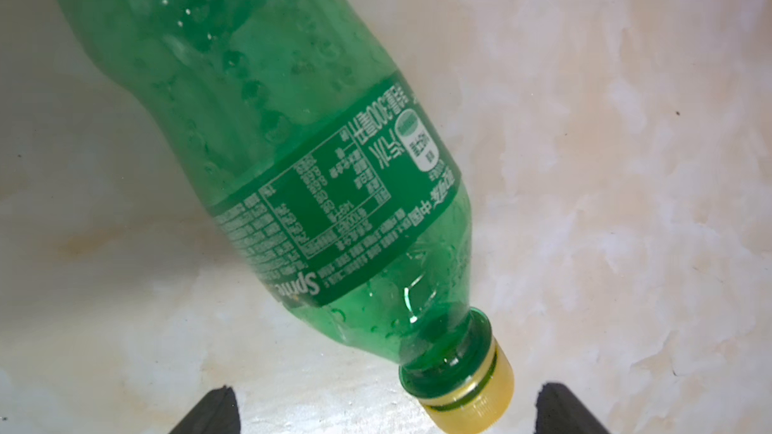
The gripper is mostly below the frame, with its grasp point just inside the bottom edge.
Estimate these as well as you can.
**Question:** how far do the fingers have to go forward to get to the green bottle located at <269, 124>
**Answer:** about 1.0 inches

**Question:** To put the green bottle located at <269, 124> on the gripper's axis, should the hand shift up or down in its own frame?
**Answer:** up

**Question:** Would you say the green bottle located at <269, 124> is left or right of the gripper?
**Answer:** left

